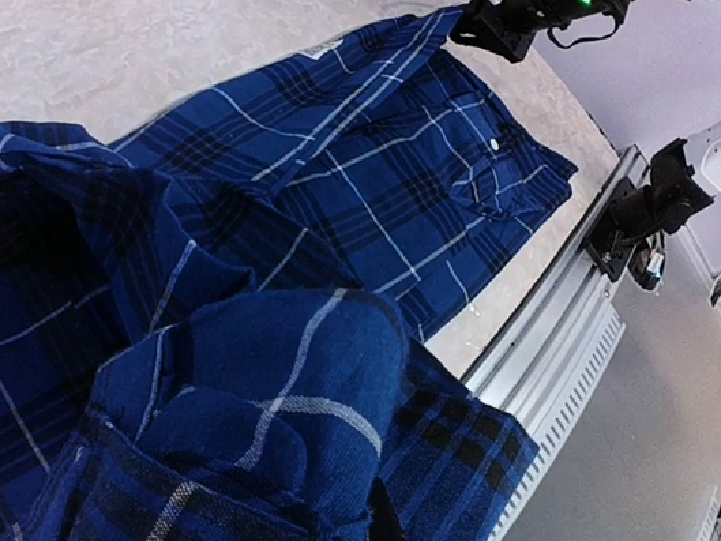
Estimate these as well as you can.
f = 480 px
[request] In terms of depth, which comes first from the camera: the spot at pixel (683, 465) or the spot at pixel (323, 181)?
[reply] the spot at pixel (323, 181)
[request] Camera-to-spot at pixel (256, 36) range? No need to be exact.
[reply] 17 in
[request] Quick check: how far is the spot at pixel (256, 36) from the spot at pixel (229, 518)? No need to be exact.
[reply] 18 in
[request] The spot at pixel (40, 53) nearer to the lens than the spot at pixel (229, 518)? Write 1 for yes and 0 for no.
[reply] 0
